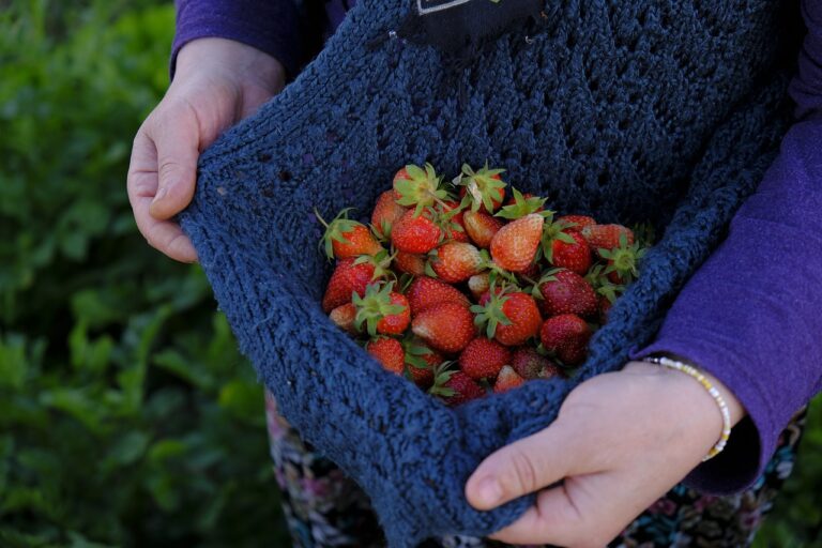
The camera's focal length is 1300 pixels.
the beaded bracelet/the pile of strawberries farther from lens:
pile of strawberries
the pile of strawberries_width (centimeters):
15.7
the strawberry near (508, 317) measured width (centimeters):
2.7
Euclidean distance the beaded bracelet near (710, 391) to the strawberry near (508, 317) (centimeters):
13.0
